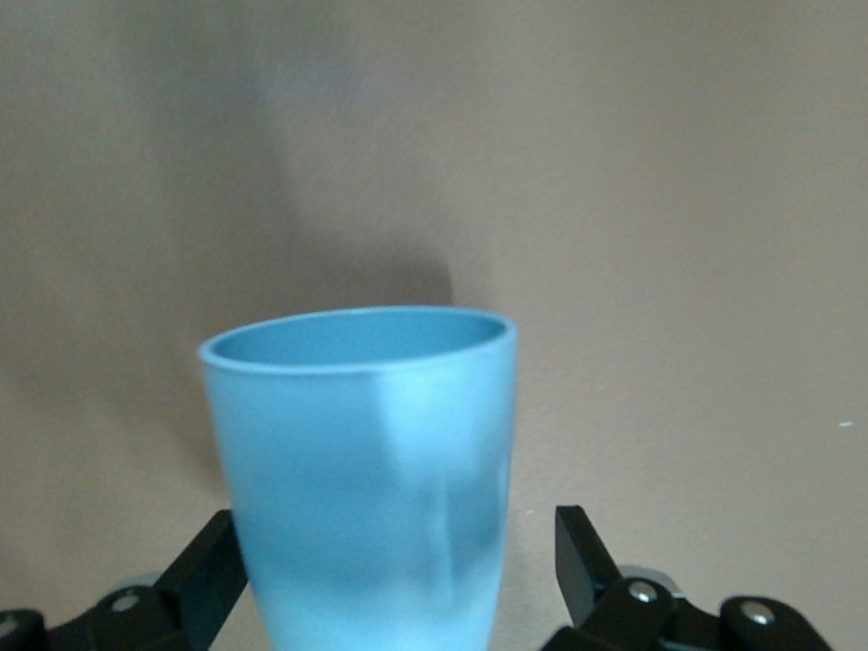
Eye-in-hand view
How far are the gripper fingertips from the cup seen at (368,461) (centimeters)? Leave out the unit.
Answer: 6.4
